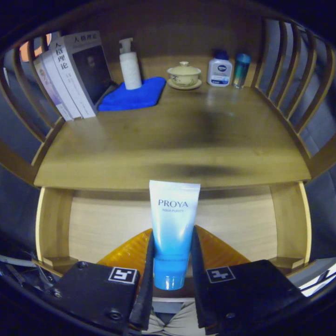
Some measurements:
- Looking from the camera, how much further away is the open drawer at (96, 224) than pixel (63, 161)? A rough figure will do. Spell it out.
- Five centimetres
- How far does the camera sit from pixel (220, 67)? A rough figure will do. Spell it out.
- Twenty-six centimetres
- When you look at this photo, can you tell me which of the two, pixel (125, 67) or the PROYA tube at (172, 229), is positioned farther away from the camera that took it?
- Pixel (125, 67)
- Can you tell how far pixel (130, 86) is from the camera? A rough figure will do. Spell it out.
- Thirty-two centimetres
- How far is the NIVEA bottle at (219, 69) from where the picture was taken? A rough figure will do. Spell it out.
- Twenty-seven centimetres
